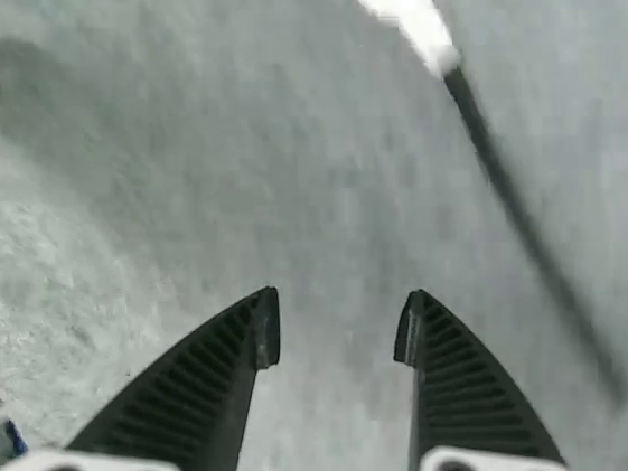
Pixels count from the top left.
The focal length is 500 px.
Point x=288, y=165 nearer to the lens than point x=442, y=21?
No.

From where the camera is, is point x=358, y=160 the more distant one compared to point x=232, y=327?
Yes.

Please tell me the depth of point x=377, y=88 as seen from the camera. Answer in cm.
16.2

